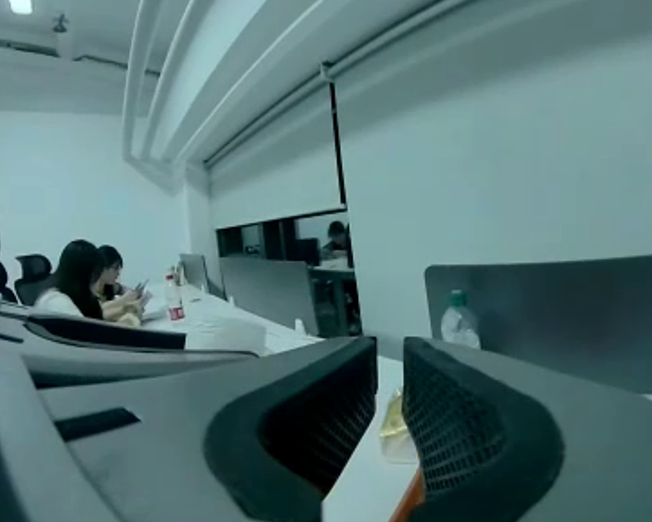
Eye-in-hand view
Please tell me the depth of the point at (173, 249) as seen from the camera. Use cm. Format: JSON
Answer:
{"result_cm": 302.2}
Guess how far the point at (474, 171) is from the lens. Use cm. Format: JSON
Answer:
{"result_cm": 66.7}
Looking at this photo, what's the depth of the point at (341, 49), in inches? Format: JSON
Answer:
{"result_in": 35.7}
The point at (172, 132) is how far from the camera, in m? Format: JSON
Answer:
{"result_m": 2.204}
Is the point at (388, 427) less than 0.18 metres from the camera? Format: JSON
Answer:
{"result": false}
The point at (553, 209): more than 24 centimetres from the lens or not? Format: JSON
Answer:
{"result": true}
